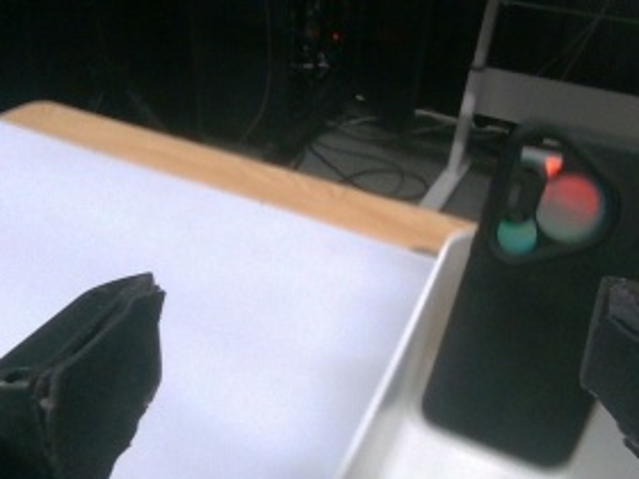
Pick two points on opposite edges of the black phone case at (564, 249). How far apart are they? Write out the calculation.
Physical size ≈ 16.0 cm
Endpoints: (490, 447), (607, 137)
Size in the image = √((607 - 490)² + (447 - 137)²) = 331 px
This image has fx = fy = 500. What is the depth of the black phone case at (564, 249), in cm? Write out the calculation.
Distance = focal length × physical size / size in the image = 500 × 16.0 / 331 = 24.2 cm
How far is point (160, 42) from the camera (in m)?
1.44
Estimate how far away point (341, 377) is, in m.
0.30
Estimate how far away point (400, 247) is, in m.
0.41
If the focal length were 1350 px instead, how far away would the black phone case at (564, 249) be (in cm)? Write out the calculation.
Distance = focal length × physical size / size in the image = 1350 × 16.0 / 331 = 65.3 cm
